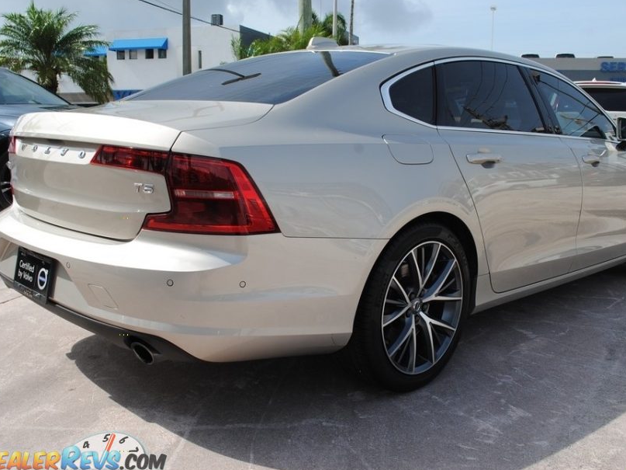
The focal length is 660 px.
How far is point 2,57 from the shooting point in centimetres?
2881

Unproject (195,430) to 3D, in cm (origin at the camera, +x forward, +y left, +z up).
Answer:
(276, 48, -81)

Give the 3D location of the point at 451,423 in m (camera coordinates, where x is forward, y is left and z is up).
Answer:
(2.80, -0.59, -0.80)

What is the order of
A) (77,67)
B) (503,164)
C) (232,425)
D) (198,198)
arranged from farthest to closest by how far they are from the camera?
(77,67), (503,164), (232,425), (198,198)

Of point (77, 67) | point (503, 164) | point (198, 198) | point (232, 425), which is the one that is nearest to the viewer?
point (198, 198)

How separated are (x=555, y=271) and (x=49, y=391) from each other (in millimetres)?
2806

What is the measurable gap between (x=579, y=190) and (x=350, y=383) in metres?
1.84

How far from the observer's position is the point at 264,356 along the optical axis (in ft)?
8.55

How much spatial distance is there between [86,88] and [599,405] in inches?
1210

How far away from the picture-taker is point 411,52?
327 centimetres

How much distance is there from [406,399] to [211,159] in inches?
56.9

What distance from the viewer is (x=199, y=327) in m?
2.40

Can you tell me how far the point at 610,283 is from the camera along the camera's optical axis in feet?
16.4

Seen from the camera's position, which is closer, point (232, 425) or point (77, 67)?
point (232, 425)

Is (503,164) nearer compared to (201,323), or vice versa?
(201,323)

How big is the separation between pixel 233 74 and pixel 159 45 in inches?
1725

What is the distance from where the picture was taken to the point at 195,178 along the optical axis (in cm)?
238

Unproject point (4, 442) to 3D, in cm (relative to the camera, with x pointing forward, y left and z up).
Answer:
(270, 123, -83)

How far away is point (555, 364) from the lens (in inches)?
135

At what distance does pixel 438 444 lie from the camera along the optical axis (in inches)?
104

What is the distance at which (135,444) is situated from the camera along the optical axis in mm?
2659

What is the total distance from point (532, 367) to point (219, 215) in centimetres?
195

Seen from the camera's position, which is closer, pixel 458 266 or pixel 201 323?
pixel 201 323
